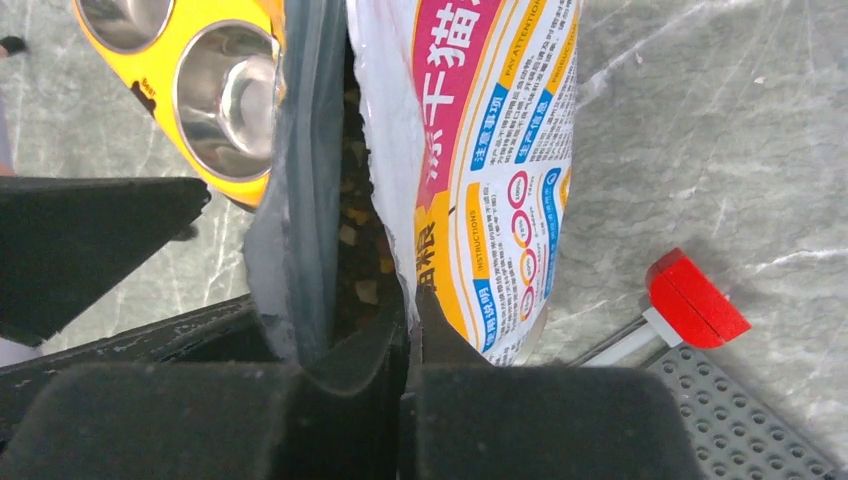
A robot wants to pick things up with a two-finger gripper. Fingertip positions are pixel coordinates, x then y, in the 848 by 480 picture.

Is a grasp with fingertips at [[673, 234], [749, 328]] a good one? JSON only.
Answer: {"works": true}

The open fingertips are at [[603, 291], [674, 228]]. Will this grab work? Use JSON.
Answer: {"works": false, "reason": "slips"}

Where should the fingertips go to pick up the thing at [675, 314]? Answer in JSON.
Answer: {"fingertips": [[640, 327], [724, 271]]}

